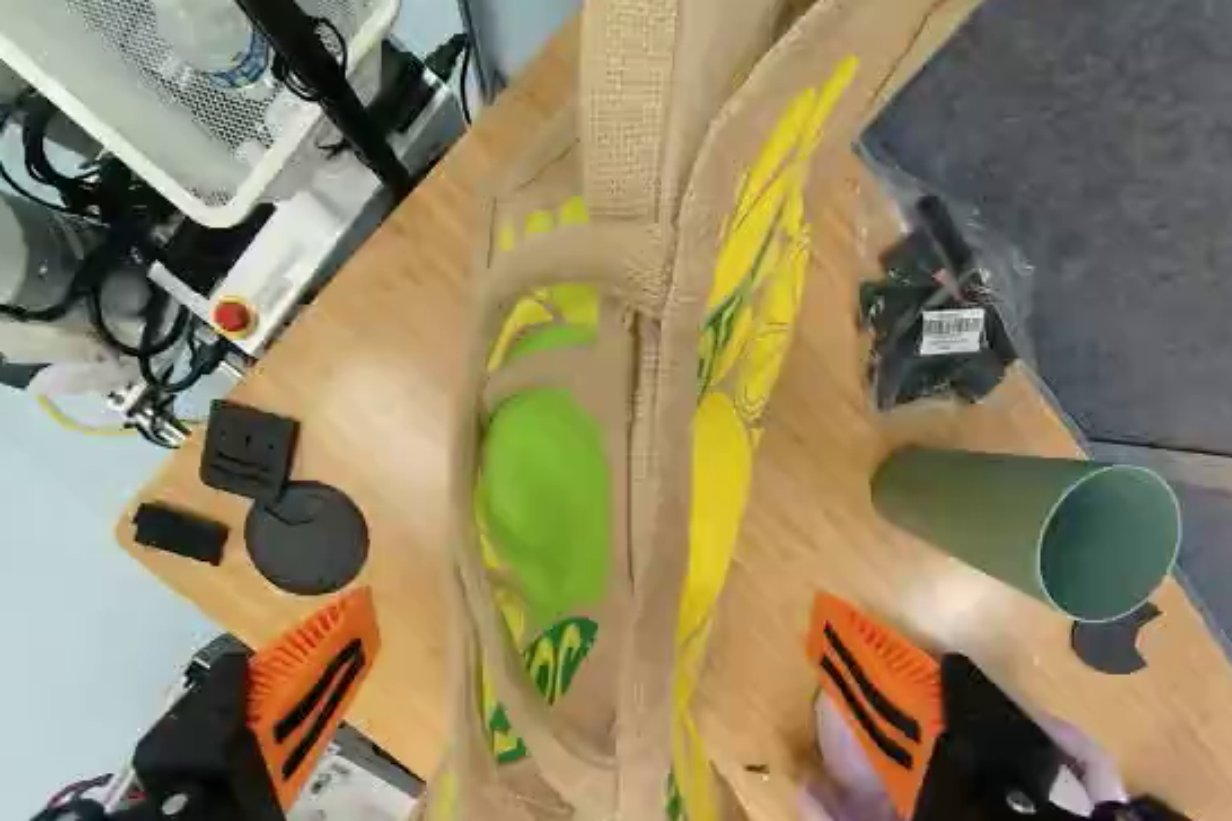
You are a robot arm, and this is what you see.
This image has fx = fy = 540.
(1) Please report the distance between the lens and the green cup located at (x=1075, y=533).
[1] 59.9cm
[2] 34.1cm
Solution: 2
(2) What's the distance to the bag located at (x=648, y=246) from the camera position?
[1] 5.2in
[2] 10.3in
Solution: 1
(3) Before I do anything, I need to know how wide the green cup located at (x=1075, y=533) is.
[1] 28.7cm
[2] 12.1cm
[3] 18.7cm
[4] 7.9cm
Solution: 4
